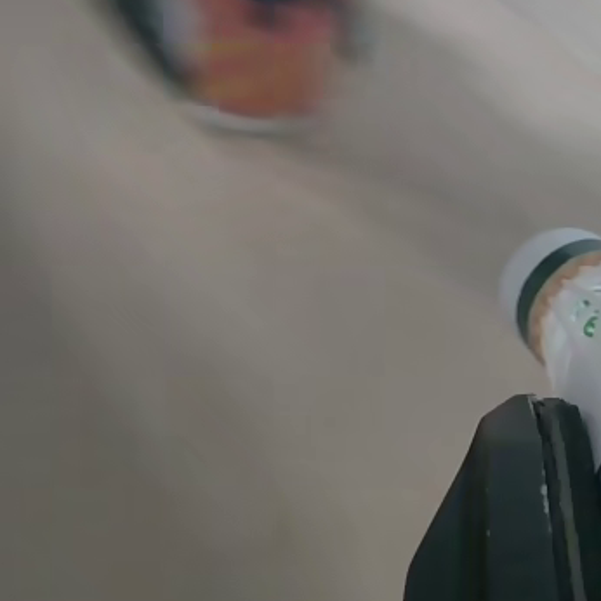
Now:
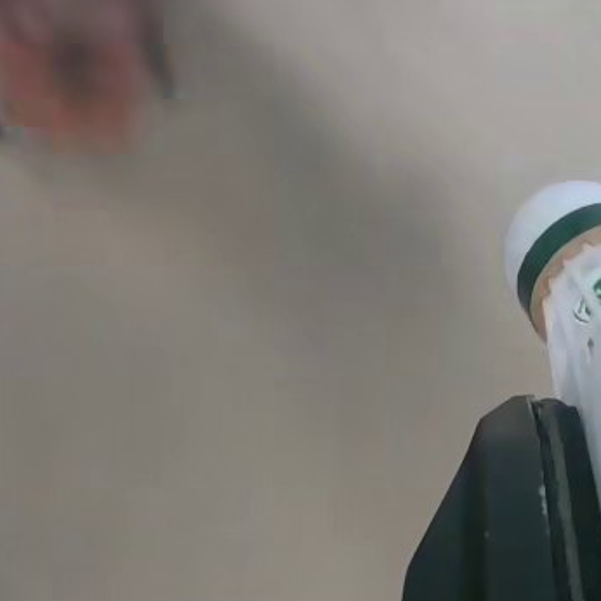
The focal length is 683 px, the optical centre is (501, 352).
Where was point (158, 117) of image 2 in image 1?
[363, 105]
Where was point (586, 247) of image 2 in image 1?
moved
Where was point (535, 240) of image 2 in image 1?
moved
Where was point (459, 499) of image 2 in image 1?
on the gripper
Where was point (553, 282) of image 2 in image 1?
moved
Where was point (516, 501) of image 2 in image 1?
on the gripper
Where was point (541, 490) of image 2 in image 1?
on the gripper
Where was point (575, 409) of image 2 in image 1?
on the gripper
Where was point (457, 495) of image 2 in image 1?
on the gripper
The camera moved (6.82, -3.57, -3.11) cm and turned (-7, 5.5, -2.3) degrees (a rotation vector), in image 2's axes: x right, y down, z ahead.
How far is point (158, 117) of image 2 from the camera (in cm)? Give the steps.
Match in image 1: (363, 105)
Lens distortion: small
With the camera's turn undone = (363, 105) rotated by (7, -5.5, 2.3) degrees = (296, -9)
Parallax in x = 296 - 158 = 138 px
Pixels from centre = 296 - 501 = -205 px
Depth = (focal length * move right - pixels from centre * move ahead) / parallax = (683 * 6.82 - (-205) * (-3.11)) / 138 = (4658.06 - 637.55) / 138 = 4020.51 / 138 = 29.1 cm
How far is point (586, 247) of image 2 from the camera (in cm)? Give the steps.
Match in image 1: it moved, so can't triangulate
Depth: about 10.8 cm
